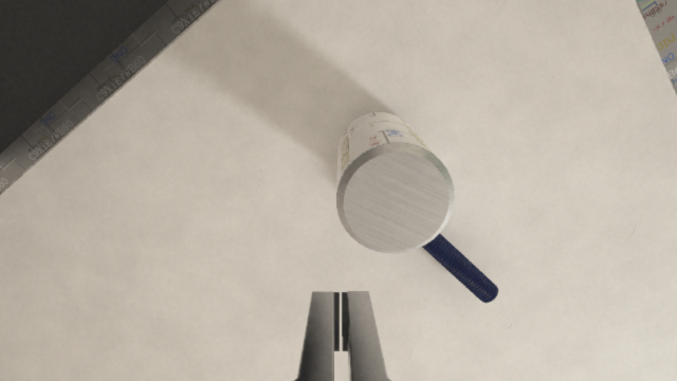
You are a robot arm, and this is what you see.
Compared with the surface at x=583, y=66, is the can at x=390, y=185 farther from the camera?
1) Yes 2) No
2)
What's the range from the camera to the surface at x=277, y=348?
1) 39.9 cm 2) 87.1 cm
1)
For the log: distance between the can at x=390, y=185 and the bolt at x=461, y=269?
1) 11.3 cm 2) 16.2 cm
2)
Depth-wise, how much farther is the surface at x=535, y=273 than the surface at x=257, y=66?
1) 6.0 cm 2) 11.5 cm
1)
